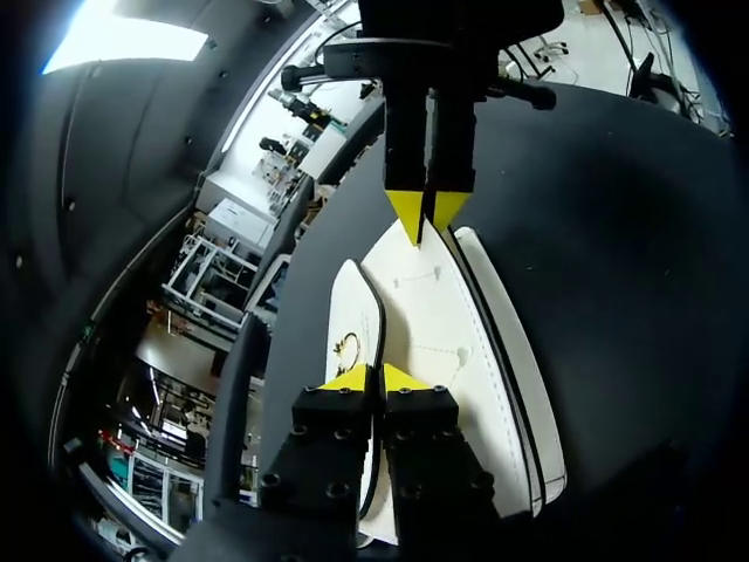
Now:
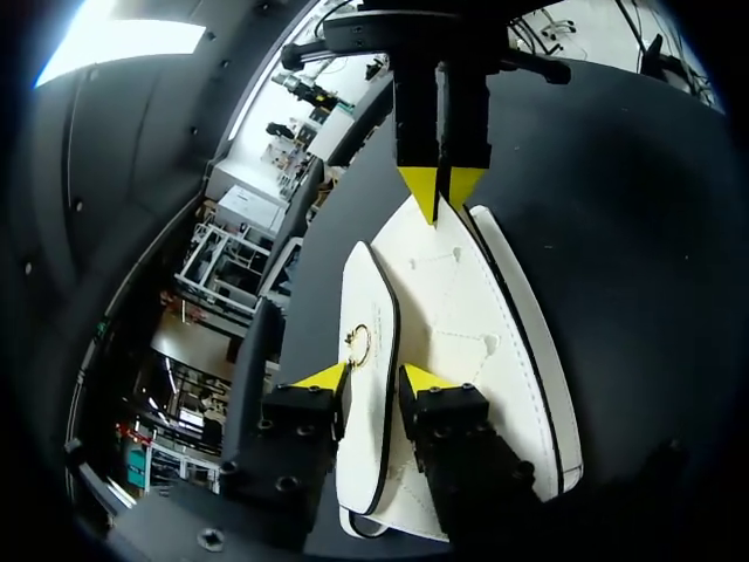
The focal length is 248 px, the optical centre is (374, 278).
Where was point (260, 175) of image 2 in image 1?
[251, 189]
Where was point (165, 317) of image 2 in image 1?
[151, 327]
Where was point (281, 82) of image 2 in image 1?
[277, 97]
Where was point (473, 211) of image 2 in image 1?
[458, 233]
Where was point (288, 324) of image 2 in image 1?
[273, 341]
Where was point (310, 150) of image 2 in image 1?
[301, 167]
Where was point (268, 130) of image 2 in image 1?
[261, 145]
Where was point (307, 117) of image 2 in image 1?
[300, 134]
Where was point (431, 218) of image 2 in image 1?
[415, 239]
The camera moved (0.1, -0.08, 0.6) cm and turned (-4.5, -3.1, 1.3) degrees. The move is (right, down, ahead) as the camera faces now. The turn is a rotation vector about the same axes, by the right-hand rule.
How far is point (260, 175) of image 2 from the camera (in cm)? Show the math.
Same point in image 1: (251, 189)
Lens distortion: too large to triangulate
Depth: about 527.7 cm
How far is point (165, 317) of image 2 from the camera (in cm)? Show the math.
Same point in image 1: (151, 327)
Lens distortion: too large to triangulate
Depth: about 339.5 cm
